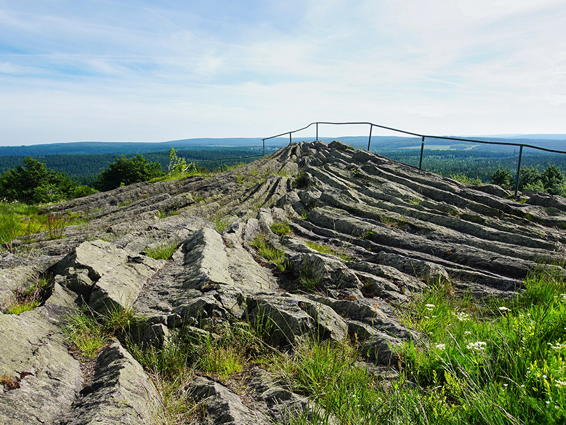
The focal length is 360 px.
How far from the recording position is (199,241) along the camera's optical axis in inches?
258

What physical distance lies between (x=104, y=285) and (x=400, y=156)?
2470 cm

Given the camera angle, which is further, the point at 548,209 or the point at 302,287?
the point at 548,209

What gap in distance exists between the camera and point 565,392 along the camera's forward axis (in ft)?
8.15

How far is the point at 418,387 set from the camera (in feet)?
10.0

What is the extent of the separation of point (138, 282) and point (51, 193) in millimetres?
58692

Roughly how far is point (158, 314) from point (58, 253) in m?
3.25

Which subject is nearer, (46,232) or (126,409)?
(126,409)

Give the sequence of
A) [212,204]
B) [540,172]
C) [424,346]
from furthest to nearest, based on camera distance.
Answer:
[540,172] > [212,204] > [424,346]

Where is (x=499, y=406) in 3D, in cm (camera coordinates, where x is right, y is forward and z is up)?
(146, 242, -131)

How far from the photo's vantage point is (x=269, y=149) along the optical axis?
81.5 ft

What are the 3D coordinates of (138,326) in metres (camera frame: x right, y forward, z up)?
(-1.64, 4.03, -1.29)

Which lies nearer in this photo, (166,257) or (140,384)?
(140,384)

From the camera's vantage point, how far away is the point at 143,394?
3017mm

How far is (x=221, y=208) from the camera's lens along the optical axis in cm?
1078

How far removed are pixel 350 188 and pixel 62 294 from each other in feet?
30.0

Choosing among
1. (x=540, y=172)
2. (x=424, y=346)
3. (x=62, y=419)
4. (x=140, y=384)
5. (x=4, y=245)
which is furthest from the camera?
(x=540, y=172)

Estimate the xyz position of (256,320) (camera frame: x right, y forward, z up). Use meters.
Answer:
(-0.31, 4.28, -1.29)

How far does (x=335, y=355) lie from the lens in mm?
3615

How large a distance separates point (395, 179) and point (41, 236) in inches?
407

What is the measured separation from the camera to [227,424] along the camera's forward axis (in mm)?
2797

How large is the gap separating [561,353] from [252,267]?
169 inches

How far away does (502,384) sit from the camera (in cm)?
299
